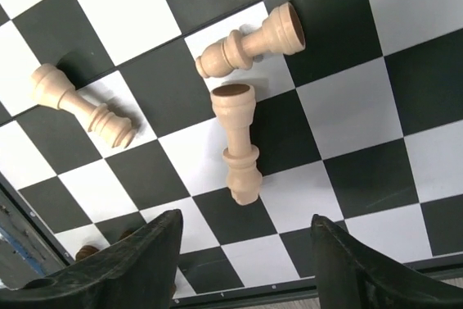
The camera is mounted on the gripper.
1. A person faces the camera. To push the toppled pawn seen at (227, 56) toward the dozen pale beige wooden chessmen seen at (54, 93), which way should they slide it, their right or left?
Right.
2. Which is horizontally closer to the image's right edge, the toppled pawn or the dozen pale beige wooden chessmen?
The toppled pawn.
